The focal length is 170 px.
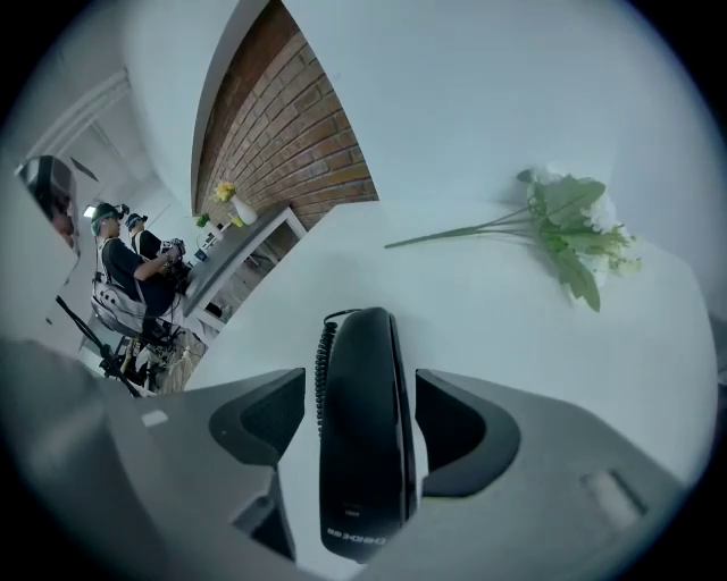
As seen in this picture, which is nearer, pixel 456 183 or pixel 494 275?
pixel 494 275

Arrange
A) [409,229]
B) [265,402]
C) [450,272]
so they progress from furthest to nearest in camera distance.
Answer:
[409,229]
[450,272]
[265,402]

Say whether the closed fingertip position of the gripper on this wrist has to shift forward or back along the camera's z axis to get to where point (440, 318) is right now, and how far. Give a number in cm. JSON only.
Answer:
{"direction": "forward", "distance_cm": 6.2}

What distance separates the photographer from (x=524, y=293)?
0.464 ft

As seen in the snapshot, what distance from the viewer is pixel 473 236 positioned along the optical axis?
21.1cm

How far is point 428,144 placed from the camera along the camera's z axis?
217 millimetres

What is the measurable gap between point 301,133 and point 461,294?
27.63 inches

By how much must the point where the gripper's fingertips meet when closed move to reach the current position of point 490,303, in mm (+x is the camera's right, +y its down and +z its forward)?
(137, -38, 47)

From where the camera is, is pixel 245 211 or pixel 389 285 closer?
pixel 389 285

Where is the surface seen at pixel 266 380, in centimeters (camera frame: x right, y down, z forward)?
(-4.7, 4.4, 7.0)

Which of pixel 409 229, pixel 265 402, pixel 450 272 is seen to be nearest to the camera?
pixel 265 402

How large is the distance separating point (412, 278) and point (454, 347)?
97mm

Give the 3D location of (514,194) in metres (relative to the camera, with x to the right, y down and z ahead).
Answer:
(0.231, -0.146, 0.195)

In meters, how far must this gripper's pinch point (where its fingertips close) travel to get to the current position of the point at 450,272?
0.16

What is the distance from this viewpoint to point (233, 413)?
0.04m

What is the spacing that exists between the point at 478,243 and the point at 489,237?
0.02 meters

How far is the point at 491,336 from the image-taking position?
137 millimetres

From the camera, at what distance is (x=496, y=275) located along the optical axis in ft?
0.55

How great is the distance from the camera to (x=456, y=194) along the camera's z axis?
0.25 metres

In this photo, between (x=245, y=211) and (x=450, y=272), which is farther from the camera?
(x=245, y=211)

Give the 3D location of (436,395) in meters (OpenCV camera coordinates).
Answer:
(0.035, 0.052, 0.072)

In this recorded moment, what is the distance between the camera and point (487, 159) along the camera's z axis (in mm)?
183

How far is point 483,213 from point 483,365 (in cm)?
22.3

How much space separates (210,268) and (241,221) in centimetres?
40.5

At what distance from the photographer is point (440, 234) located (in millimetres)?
233

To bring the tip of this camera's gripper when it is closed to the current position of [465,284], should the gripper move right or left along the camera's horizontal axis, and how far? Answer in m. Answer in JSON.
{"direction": "right", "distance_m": 0.121}

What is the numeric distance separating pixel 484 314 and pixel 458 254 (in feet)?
0.29
